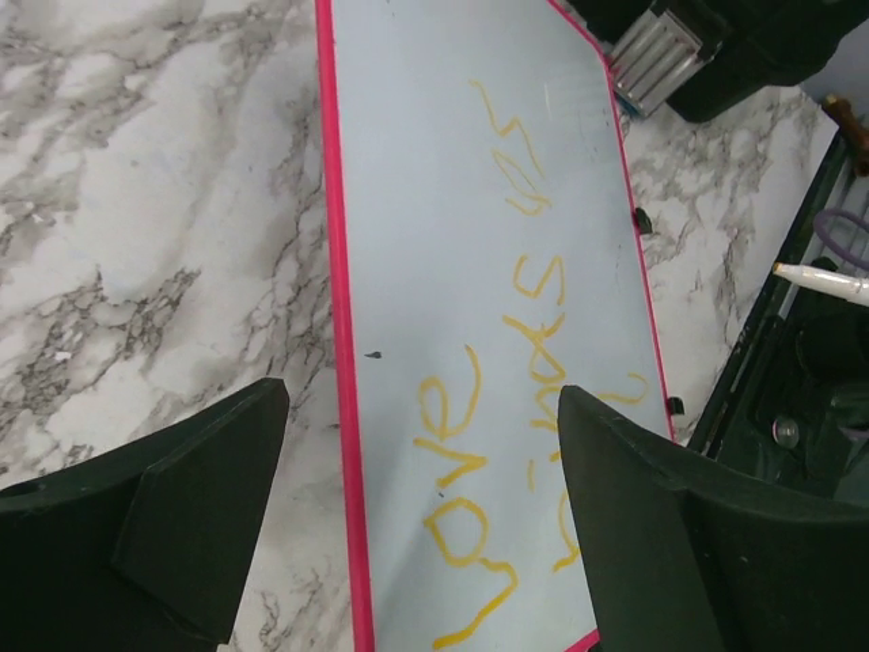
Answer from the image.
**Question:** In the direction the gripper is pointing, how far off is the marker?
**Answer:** 66 millimetres.

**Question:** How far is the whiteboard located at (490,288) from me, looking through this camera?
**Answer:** That's 263 millimetres.

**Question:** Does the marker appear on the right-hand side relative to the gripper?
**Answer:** yep

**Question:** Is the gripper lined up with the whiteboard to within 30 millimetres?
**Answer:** nope

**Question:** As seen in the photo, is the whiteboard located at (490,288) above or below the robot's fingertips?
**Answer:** The whiteboard located at (490,288) appears above the robot's fingertips in the photo.

